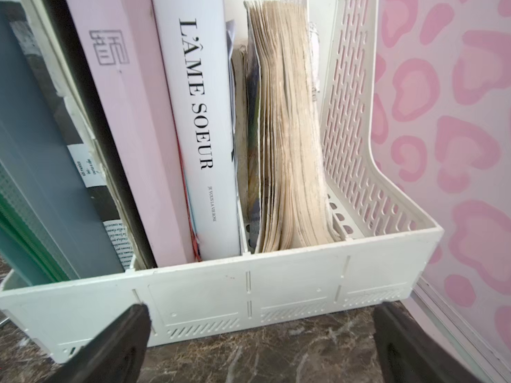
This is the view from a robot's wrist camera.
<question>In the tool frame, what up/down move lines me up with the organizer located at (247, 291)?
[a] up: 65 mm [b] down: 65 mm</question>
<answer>[b] down: 65 mm</answer>
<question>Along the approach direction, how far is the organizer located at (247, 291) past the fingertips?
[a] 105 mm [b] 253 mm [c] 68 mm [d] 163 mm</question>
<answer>[c] 68 mm</answer>
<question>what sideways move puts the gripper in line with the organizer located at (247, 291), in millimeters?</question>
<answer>Left: 9 mm</answer>
